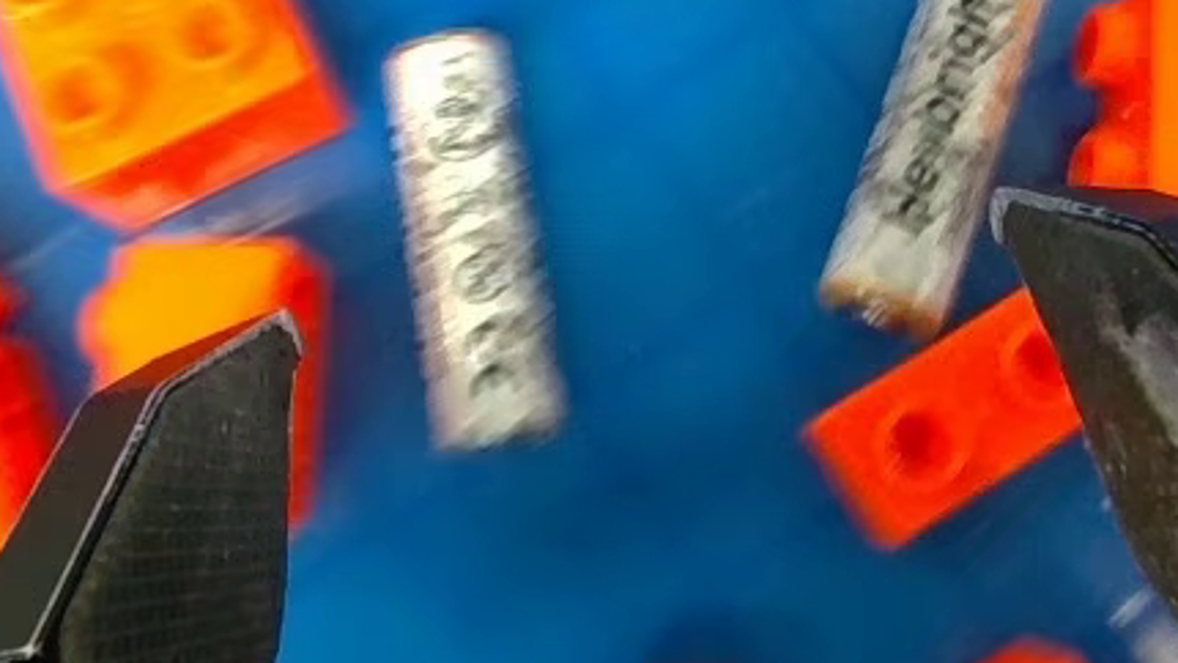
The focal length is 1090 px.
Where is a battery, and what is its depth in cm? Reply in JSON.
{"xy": [913, 220], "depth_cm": 11.8}
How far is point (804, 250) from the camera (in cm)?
13.0
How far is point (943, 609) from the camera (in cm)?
11.9
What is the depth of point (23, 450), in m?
0.119
